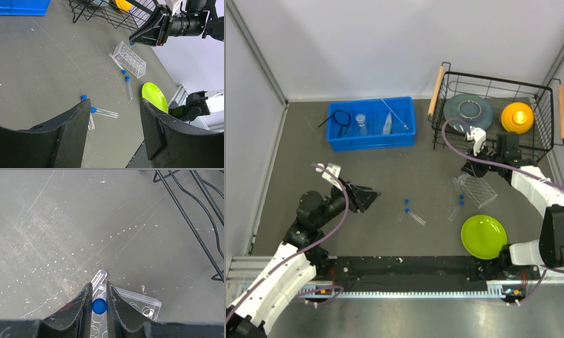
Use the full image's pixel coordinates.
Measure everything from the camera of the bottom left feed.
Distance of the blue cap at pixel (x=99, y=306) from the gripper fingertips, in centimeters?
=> 1.8cm
